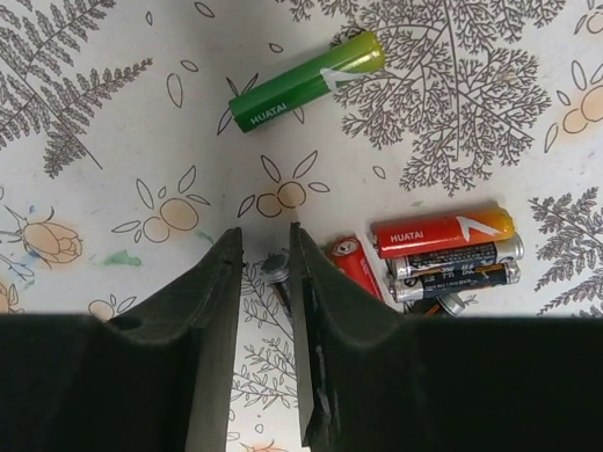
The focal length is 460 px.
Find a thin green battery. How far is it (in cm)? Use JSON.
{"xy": [355, 58], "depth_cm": 11.7}
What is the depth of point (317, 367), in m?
0.077
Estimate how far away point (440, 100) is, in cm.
13.3
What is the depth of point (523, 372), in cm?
3.2
